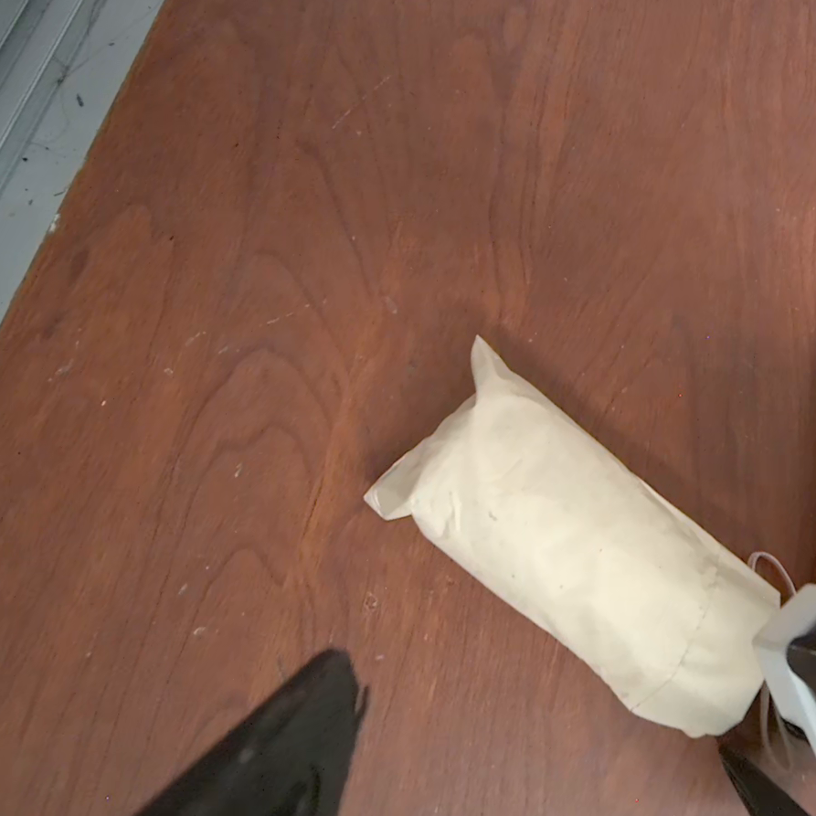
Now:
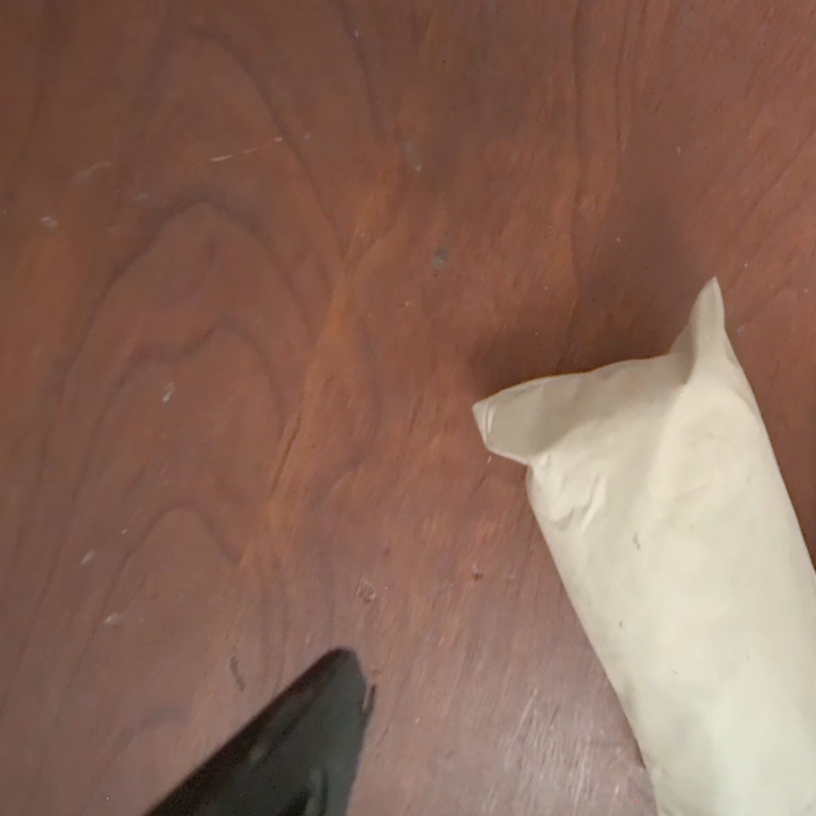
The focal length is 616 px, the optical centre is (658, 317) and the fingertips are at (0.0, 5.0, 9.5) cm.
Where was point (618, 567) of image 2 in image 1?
[490, 539]
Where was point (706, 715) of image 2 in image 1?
[593, 603]
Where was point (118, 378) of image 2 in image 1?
[206, 464]
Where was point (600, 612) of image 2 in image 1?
[498, 576]
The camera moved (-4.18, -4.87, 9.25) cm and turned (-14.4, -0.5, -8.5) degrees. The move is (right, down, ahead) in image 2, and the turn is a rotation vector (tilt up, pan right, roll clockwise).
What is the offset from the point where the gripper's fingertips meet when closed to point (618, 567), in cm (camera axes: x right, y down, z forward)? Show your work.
Match in image 1: (490, 539)
Lens distortion: small
With the camera's turn undone = (490, 539) rotated by (14.4, 0.5, 8.5) degrees = (486, 351)
Disparity in y = 351 - 567 = -216 px
Pixels from centre = 351 - 317 = 34 px
Depth = (focal length * move down - pixels from centre * move ahead) / disparity = (616 * (-4.87) - 34 * 9.25) / (-216) = (-2999.92 - 314.5) / (-216) = -3314.42 / (-216) = 15.3 cm
Right of the camera ~ -1.0 cm
Down from the camera ~ 5.8 cm
From the fingertips = (right, down, depth) - fingertips = (-1.0, 5.8, 15.3) - (0.0, 5.0, 9.5) = (-1.0, 0.8, 5.8) cm
Between the fingers? no
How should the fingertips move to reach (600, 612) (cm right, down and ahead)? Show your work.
Match in image 1: (498, 576)
Lens distortion: small
With the camera's turn undone = (498, 576) rotated by (14.4, 0.5, 8.5) degrees = (491, 384)
Disparity in y = 384 - 612 = -228 px
Pixels from centre = 384 - 317 = 67 px
Depth = (focal length * move down - pixels from centre * move ahead) / disparity = (616 * (-4.87) - 67 * 9.25) / (-228) = (-2999.92 - 619.75) / (-228) = -3619.67 / (-228) = 15.9 cm
Right of the camera ~ -1.5 cm
Down from the camera ~ 7.1 cm
From the fingertips = (right, down, depth) - fingertips = (-1.5, 7.1, 15.9) - (0.0, 5.0, 9.5) = (-1.5, 2.1, 6.4) cm
Between the fingers? no
